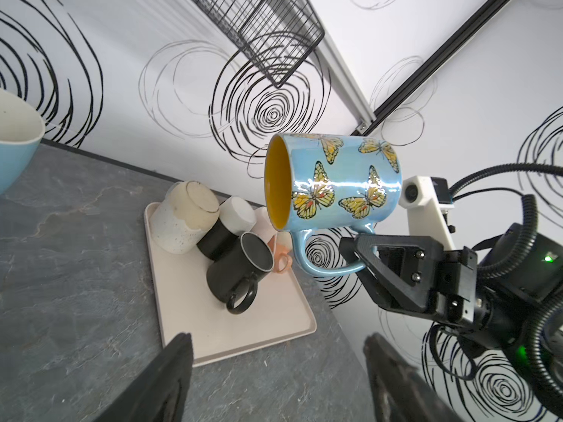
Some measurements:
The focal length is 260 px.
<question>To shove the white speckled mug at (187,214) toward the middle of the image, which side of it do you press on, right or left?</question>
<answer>left</answer>
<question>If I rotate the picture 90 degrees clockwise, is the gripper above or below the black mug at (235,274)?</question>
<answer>below</answer>
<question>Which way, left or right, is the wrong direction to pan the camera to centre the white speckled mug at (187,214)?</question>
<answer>right</answer>
